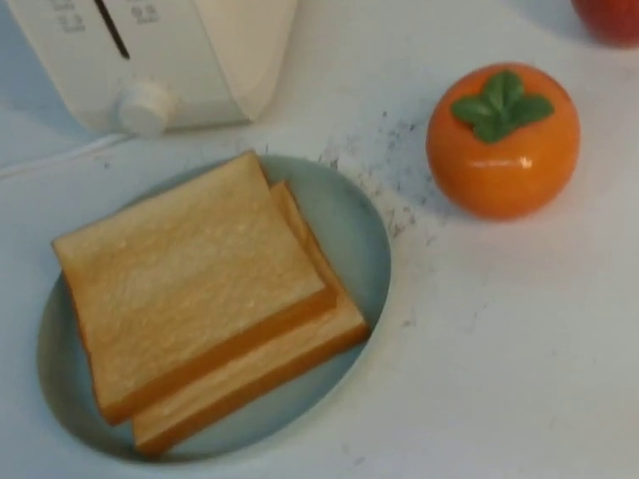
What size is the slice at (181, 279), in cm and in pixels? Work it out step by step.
Physical size ≈ 11.1 cm
Opposite edges: (81, 334), (286, 224)
Apparent size = √((286 − 81)² + (334 − 224)²) = 233 px
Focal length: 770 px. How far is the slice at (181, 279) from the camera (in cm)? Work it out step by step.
Distance from the camera = focal length × physical size / apparent size = 770 × 11.1 / 233 = 36.7 cm
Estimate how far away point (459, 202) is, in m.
0.406
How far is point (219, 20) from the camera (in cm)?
42.9
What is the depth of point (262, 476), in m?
0.349
